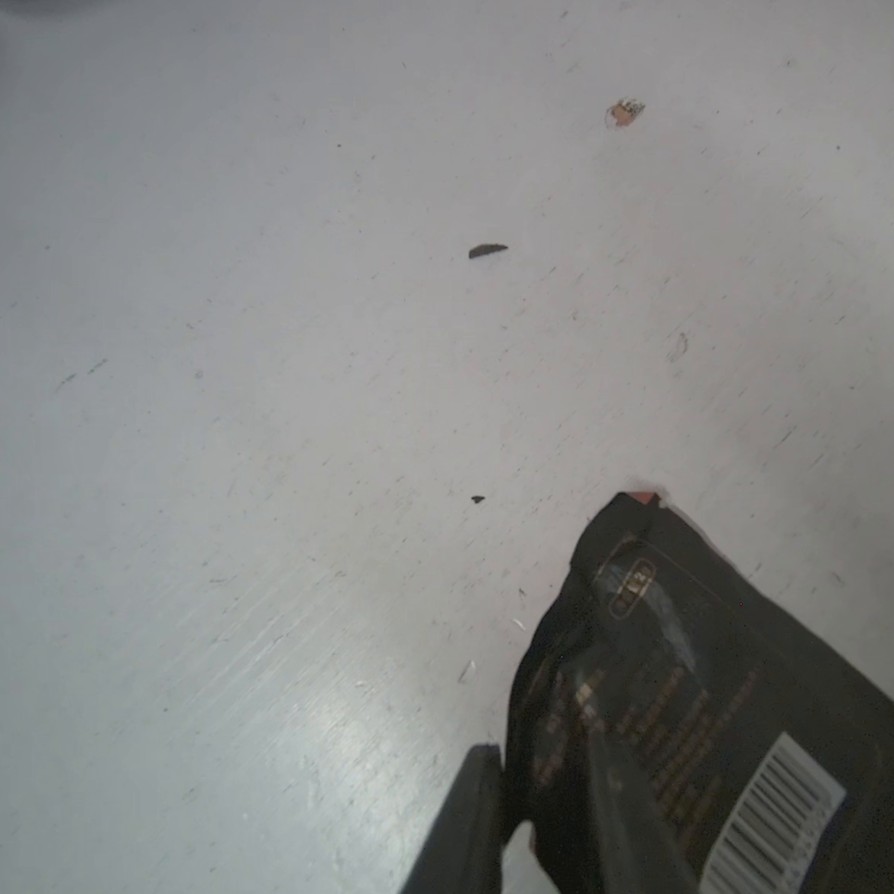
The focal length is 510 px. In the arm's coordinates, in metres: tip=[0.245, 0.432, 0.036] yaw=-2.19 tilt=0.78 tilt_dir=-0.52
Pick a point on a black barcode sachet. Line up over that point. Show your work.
Black barcode sachet: pixel (733, 701)
Where the gripper would land: (525, 736)
Offset right in the picture ≈ 0.044 m
Offset up in the picture ≈ 0.008 m
Picture right, in the arm's axes = (cos(yaw), sin(yaw)) = (cos(-2.19), sin(-2.19)) = (-0.580, -0.814)
Picture up, in the arm's axes = (-sin(yaw), cos(yaw)) = (0.814, -0.580)
Move = offset right × picture right + offset up × picture up = 0.044 × (-0.580, -0.814) + 0.008 × (0.814, -0.580) = (-0.019, -0.040) m
Target = tip + move = (0.245, 0.432) + (-0.019, -0.040) = (0.226, 0.392) m
Length of the move = √((-0.019)² + (-0.040)²) = 0.044 m
Lined up to begin with (within 0.02 m)? 0.044 ≥ 0.02, so no
